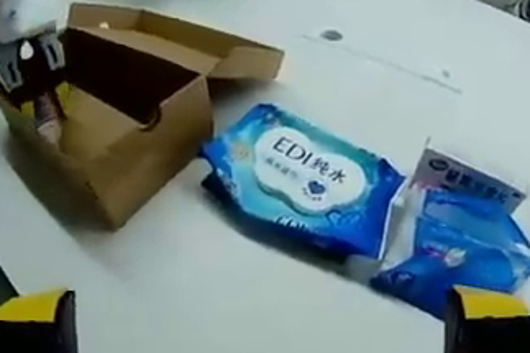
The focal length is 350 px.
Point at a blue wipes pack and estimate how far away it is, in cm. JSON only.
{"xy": [299, 174], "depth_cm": 31.1}
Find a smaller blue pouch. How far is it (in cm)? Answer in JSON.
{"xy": [456, 247], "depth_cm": 22.7}
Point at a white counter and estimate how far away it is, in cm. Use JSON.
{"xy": [274, 330], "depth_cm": 24.0}
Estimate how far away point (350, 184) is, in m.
0.304
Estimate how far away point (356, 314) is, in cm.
24.7
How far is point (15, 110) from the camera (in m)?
0.317
